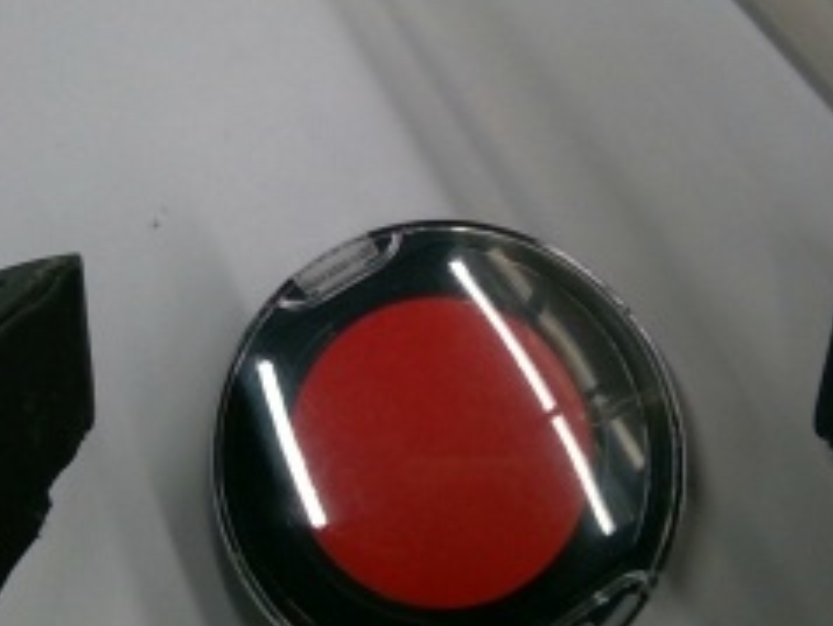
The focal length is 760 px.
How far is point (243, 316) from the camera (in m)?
0.117
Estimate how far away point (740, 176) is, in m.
0.121
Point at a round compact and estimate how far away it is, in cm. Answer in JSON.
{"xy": [446, 442], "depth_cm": 10.1}
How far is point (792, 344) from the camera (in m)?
0.110
